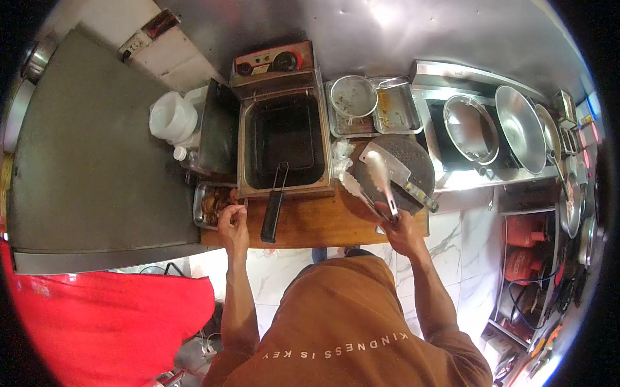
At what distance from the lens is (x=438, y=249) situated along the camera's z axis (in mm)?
1290

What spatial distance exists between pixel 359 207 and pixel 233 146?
1.578ft

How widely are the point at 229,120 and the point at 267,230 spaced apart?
16.21 inches

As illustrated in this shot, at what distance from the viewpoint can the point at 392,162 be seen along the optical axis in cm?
62.4

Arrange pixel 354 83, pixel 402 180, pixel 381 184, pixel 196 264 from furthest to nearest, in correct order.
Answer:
pixel 196 264 > pixel 354 83 > pixel 402 180 > pixel 381 184

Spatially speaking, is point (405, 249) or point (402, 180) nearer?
point (405, 249)

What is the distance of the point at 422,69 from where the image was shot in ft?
1.79

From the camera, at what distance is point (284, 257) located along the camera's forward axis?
1420mm

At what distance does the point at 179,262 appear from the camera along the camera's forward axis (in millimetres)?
1512

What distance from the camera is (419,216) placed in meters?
0.63

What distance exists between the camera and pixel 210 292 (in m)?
0.84

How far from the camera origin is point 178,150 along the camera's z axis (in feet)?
1.60

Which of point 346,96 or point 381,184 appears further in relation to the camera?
point 346,96

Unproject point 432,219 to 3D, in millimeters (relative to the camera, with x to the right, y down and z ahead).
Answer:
(937, 200, 1323)

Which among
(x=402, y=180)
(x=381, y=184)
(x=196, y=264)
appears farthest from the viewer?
(x=196, y=264)

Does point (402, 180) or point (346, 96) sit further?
point (346, 96)

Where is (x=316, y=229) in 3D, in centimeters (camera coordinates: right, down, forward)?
(2.2, 12.4, 69.5)

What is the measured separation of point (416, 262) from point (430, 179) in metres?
0.36

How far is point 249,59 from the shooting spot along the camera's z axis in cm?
50.2

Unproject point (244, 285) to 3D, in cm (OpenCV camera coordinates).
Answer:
(-14.6, 20.8, 40.5)

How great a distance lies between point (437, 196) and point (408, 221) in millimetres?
1253

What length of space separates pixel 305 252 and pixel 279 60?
128.8 cm

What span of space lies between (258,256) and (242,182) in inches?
39.66
